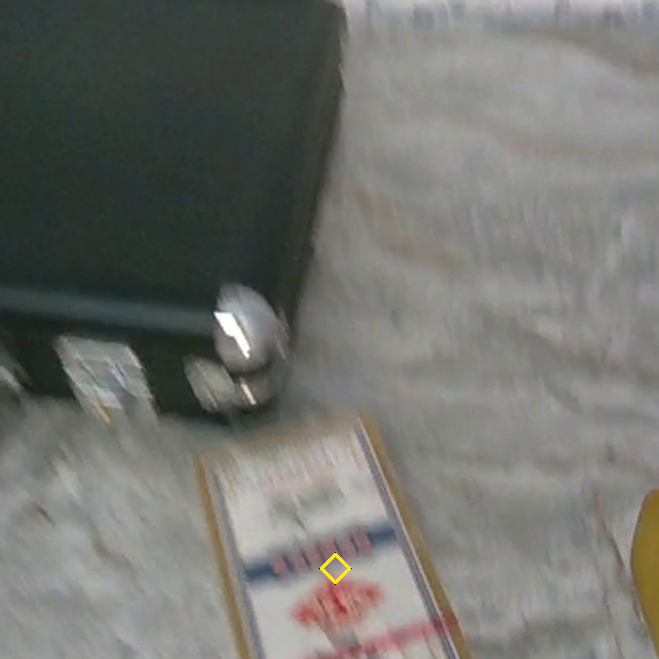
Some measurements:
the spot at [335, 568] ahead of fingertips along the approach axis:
90 millimeters
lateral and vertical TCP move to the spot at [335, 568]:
16 millimeters to the right, 106 millimeters down
